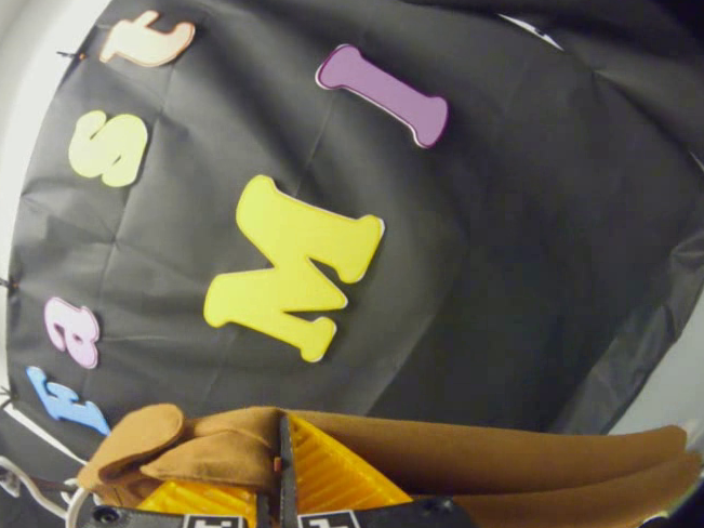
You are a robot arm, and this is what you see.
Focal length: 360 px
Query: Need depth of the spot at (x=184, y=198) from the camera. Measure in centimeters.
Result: 67.3
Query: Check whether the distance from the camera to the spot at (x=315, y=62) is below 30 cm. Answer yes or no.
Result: No
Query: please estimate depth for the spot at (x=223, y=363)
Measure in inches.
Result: 28.1
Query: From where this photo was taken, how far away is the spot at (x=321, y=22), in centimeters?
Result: 62.4
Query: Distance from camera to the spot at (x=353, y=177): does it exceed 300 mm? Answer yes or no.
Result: Yes
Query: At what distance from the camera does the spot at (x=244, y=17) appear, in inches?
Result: 24.2
